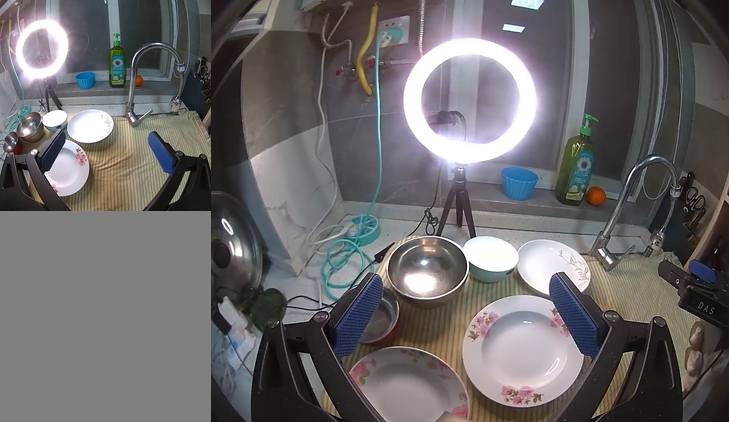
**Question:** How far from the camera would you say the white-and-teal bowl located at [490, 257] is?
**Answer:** 14.4 inches.

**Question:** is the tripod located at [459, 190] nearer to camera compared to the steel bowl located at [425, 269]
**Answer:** Nope.

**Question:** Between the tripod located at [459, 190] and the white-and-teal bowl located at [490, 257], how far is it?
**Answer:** 6.7 inches.

